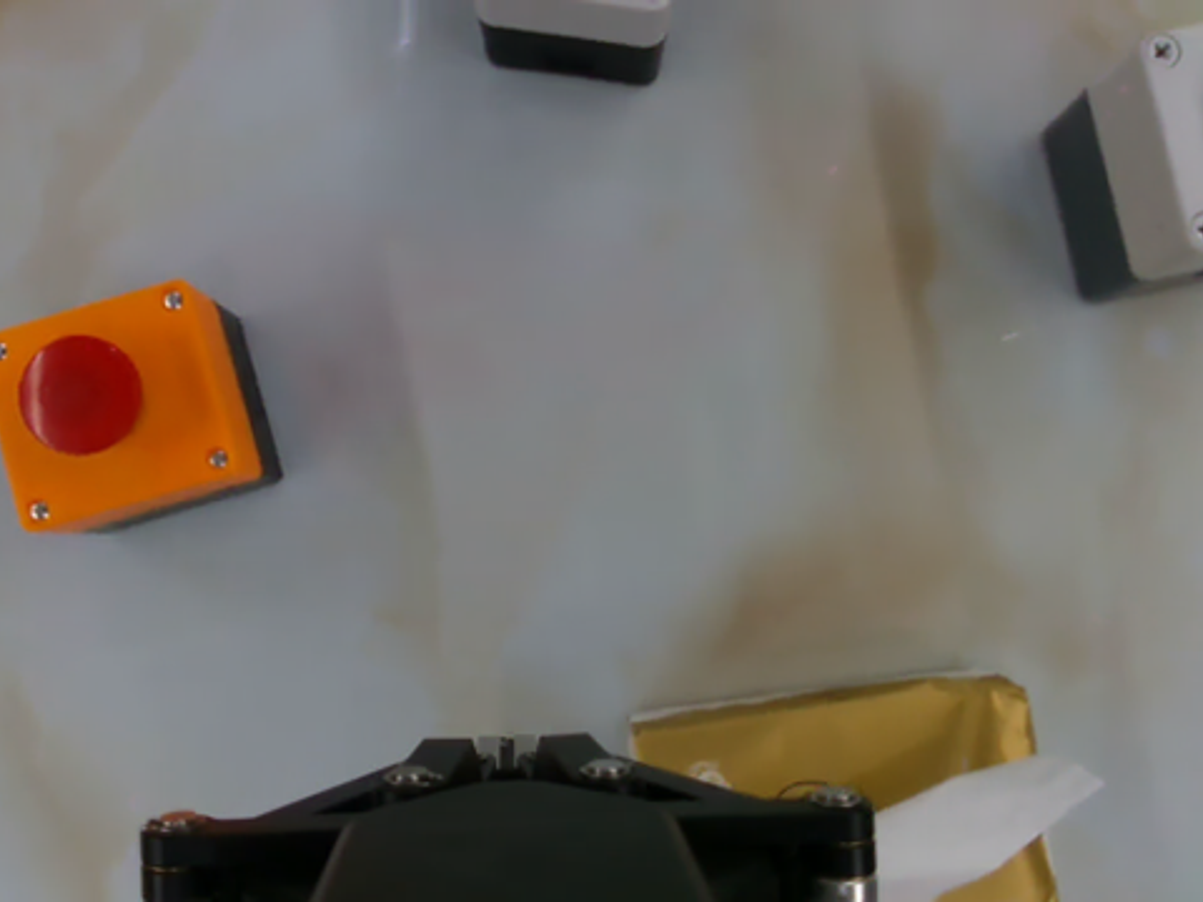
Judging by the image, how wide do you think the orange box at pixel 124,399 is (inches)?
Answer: 3.7 in
